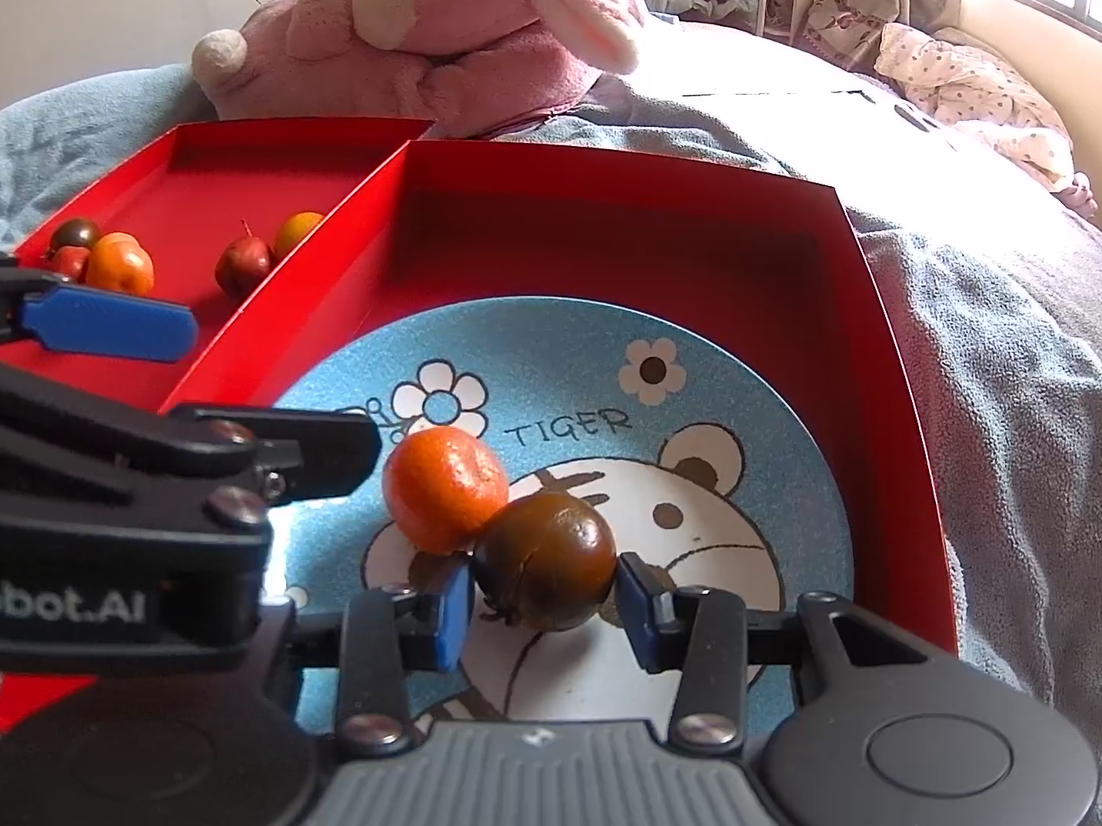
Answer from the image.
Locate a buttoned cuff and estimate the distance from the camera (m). There isn't a buttoned cuff in this view.
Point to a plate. <720, 360>
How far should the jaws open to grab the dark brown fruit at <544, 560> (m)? About 0.034 m, judging by the image.
